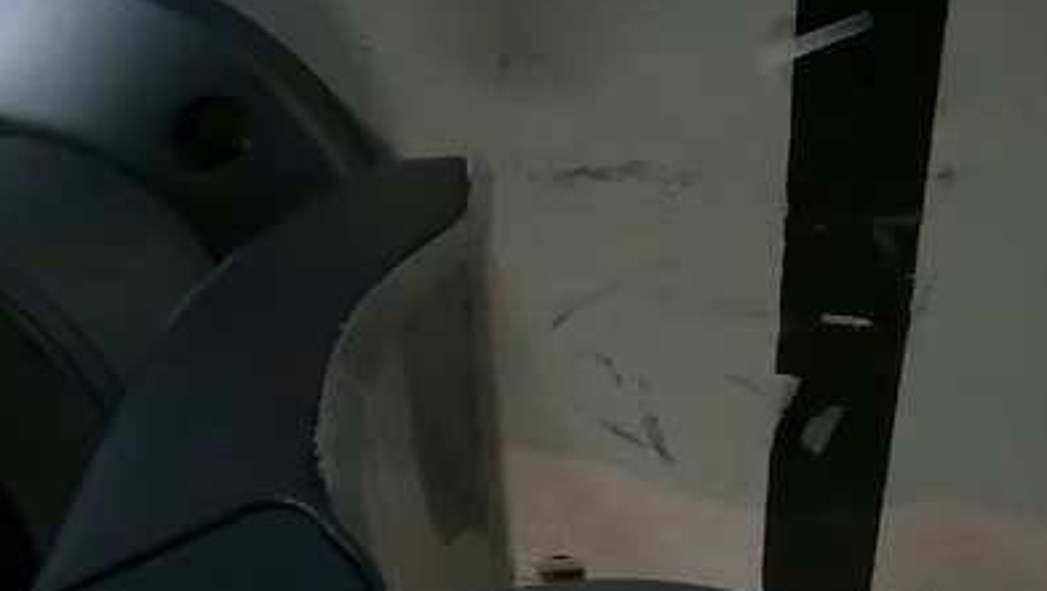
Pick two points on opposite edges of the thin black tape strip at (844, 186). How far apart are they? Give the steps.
True span ~ 2.0 cm
Edge pixels: (787, 180), (922, 196)
Span in the image = sqrt((922 - 787)**2 + (196 - 180)**2) = 136 px
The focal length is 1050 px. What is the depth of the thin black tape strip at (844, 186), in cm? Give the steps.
Distance = focal length * true span / span in the image = 1050 * 2.0 / 136 = 15.4 cm
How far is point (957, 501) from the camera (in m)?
0.183
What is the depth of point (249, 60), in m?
0.170
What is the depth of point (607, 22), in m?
0.158
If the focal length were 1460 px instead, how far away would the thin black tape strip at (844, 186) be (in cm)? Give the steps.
Distance = focal length * true span / span in the image = 1460 * 2.0 / 136 = 21.5 cm
